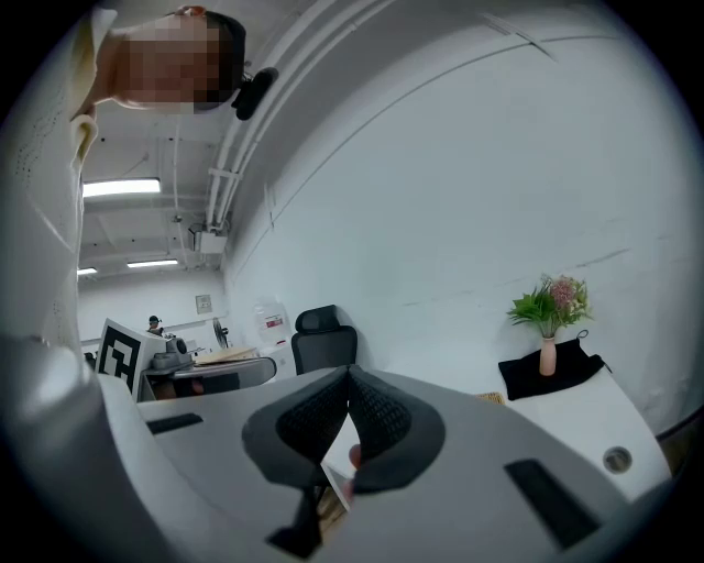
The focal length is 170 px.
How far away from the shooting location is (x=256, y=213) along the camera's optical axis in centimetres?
184.7

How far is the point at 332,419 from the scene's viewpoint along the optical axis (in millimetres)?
77

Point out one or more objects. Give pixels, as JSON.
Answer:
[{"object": "black cloth", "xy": [571, 372]}]

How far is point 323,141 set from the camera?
100.3 cm

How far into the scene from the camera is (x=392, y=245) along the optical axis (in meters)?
0.775

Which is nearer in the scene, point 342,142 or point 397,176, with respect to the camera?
point 397,176

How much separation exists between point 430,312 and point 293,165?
1589 mm

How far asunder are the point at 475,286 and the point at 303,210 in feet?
4.033

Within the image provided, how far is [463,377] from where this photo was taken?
58.3 centimetres

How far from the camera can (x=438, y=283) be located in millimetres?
651

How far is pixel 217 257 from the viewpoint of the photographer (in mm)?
3384

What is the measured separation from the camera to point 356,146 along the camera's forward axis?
32.98 inches

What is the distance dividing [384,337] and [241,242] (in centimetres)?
265.0

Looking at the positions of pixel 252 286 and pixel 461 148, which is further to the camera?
pixel 252 286

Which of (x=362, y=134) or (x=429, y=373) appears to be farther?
(x=362, y=134)

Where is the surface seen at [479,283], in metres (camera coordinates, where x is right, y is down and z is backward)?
(0.481, 0.001, -0.546)

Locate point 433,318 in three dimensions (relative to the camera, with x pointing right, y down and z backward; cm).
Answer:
(35.1, 15.4, -67.1)

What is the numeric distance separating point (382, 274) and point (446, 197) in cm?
45.6
